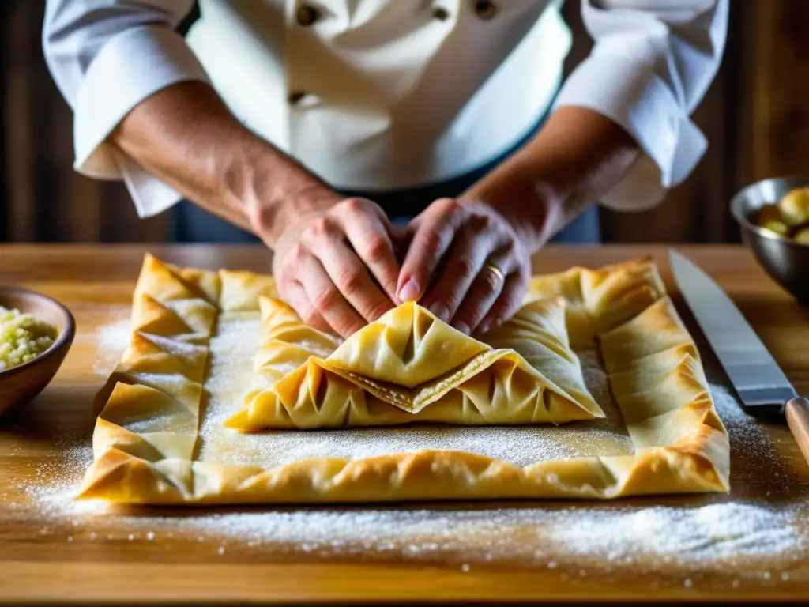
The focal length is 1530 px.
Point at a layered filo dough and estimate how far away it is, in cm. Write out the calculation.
Position in the image: (404, 392)
Opposite edges: (99, 401), (705, 392)
Span in the image = √((705 − 99)² + (401 − 392)²) = 606 px
Physical span ≈ 42.3 cm
Distance from the camera = focal length × physical span ÷ span in the image = 1530 × 42.3 ÷ 606 = 106.8 cm
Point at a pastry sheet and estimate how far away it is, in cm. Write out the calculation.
Position in the image: (400, 460)
Opposite edges: (99, 406), (711, 406)
Span in the image = 711 − 99 = 612 px
Physical span ≈ 42.0 cm
Distance from the camera = focal length × physical span ÷ span in the image = 1530 × 42.0 ÷ 612 = 105.0 cm
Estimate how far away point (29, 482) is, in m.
1.006
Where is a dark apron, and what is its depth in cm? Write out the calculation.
Position in the image: (389, 201)
Opposite edges: (172, 224), (596, 207)
Span in the image = √((596 − 172)² + (224 − 207)²) = 424 px
Physical span ≈ 42.5 cm
Distance from the camera = focal length × physical span ÷ span in the image = 1530 × 42.5 ÷ 424 = 153.4 cm
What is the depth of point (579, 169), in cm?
131.2
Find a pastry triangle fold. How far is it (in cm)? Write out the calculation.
Position in the image: (415, 372)
Opposite edges: (257, 375), (577, 369)
Span in the image = √((577 − 257)² + (375 − 369)²) = 320 px
Physical span ≈ 22.4 cm
Distance from the camera = focal length × physical span ÷ span in the image = 1530 × 22.4 ÷ 320 = 107.1 cm
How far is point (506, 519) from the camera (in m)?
0.970
